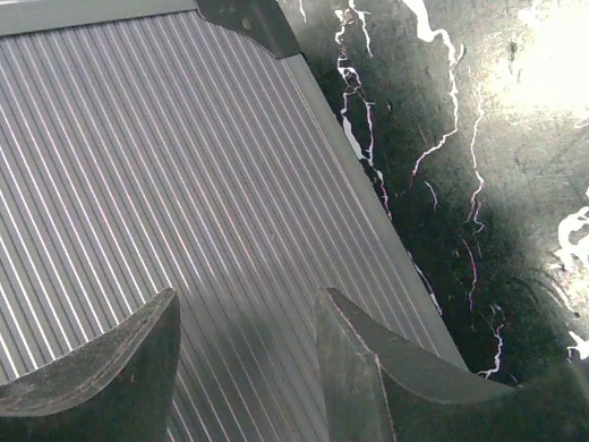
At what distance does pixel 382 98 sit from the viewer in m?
0.28

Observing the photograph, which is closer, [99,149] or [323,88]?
[99,149]

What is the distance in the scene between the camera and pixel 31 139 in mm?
175

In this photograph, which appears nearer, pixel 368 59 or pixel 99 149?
pixel 99 149

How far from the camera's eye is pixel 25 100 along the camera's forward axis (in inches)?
7.00

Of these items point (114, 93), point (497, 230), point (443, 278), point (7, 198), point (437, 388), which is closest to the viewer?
point (437, 388)

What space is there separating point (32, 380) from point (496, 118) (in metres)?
0.23

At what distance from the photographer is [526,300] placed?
0.845 ft

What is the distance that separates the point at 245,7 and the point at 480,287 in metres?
0.19

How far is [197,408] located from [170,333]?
5.2cm

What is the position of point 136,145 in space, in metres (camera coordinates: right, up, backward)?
(-0.063, 0.030, -0.191)

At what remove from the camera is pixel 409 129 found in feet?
0.89

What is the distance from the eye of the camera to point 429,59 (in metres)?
0.26

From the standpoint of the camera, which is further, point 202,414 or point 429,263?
point 429,263

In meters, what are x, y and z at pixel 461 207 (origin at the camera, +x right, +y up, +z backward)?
(0.087, 0.007, -0.266)

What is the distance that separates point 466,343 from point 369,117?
0.14 metres

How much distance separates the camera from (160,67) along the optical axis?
211mm

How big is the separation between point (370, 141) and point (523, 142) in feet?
0.26

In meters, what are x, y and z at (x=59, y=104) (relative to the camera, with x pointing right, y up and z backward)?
(-0.091, 0.045, -0.183)

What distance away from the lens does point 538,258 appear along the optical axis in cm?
25.0

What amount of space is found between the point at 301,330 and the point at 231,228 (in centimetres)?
4.9

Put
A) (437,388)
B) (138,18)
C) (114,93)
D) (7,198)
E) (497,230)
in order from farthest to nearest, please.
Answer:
(497,230), (138,18), (114,93), (7,198), (437,388)

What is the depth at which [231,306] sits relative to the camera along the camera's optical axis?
7.34 inches
